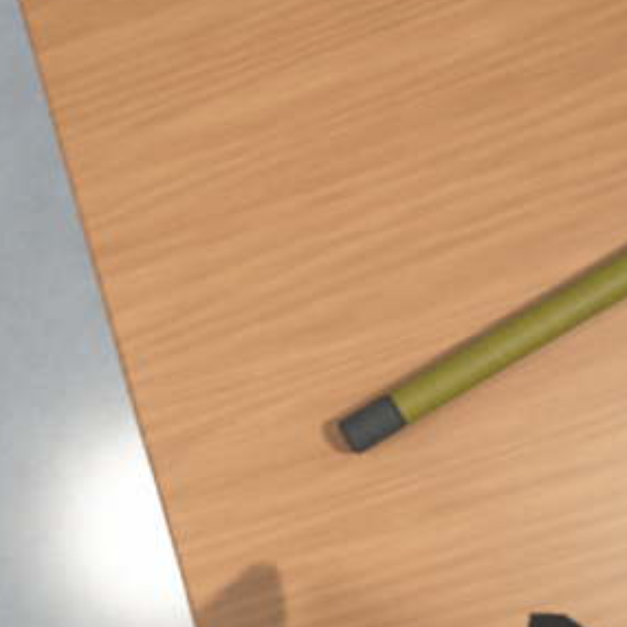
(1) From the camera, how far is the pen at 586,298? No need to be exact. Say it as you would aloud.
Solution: twenty centimetres
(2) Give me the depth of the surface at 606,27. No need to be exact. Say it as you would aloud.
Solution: twenty-three centimetres
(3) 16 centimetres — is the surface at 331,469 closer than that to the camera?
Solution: no
